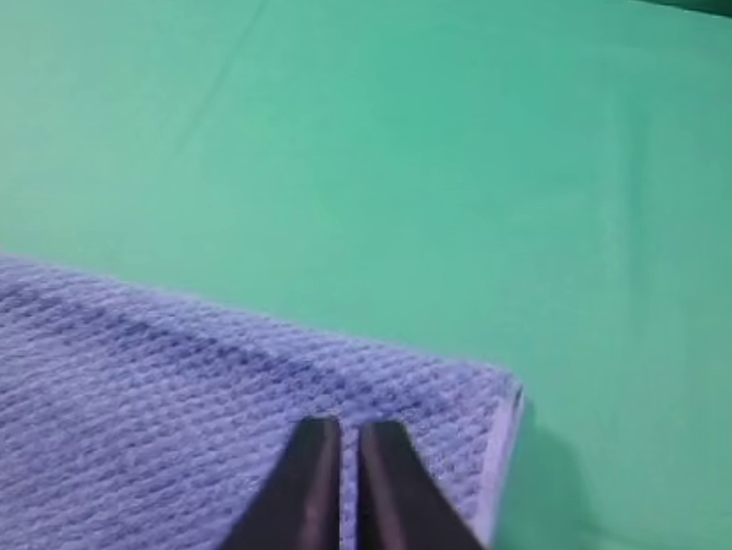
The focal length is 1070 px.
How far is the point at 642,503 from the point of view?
0.47 meters

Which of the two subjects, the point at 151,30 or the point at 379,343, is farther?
the point at 151,30

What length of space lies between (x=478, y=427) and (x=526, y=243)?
0.13m

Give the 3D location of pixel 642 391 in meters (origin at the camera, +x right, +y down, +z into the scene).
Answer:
(0.127, 0.054, 0.501)

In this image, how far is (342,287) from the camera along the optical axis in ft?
1.80

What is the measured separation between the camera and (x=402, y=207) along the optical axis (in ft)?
1.91

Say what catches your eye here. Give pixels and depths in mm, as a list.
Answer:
- towel [46, 414]: 483 mm

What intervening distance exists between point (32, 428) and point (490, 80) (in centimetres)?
33.1

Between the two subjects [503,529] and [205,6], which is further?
[205,6]

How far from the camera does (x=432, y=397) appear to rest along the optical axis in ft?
1.55

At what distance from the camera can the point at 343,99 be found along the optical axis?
0.64m

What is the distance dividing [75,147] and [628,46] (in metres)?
0.33

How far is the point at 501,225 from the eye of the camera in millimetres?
568

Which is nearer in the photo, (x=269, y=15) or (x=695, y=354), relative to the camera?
(x=695, y=354)

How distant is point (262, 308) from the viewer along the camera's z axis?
21.30 inches

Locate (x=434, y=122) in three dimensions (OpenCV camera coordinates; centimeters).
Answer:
(3.9, -8.7, 62.1)

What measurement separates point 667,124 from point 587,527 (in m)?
0.25

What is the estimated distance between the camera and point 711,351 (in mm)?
514
